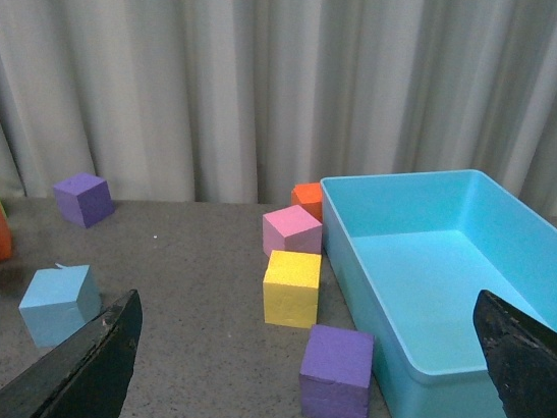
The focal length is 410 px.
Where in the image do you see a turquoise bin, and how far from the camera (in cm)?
(429, 265), 54.4 cm

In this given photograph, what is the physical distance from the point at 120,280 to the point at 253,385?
9.25 inches

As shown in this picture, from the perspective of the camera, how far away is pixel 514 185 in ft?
2.236

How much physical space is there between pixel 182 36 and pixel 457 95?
1.405 feet

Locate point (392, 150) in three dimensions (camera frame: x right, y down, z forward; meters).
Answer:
(0.183, -0.094, 0.657)

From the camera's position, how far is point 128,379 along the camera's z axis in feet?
0.302

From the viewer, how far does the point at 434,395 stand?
11.97 inches

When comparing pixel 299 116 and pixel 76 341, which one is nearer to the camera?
pixel 76 341

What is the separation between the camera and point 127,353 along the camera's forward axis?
0.091 m

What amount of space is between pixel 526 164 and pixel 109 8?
67.1 centimetres

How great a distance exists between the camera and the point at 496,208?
0.537 metres

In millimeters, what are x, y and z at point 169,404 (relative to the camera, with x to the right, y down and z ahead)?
(-101, 180, 369)

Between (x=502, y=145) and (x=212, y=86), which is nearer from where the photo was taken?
(x=212, y=86)

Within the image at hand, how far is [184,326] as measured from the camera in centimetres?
45.0

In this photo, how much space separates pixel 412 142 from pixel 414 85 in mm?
110

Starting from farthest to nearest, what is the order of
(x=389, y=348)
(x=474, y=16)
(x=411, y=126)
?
(x=411, y=126) > (x=474, y=16) > (x=389, y=348)

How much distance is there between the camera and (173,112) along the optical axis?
62.0cm

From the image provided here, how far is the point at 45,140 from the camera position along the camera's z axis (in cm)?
63.7
